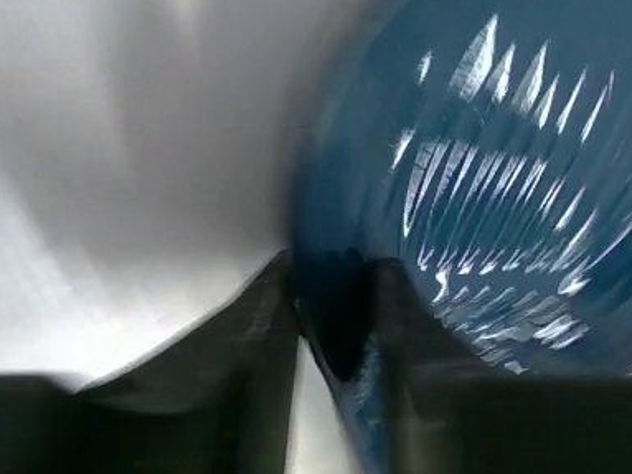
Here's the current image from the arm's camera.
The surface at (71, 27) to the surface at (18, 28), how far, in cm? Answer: Close to 0.9 cm.
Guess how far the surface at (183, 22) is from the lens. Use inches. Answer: 4.9 in.
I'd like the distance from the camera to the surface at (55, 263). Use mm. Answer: Looks like 141 mm.
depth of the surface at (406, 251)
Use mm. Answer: Looks like 161 mm.
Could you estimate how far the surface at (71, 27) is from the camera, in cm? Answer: Close to 11.9 cm.
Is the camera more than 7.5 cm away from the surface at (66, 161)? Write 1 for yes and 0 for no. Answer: 1
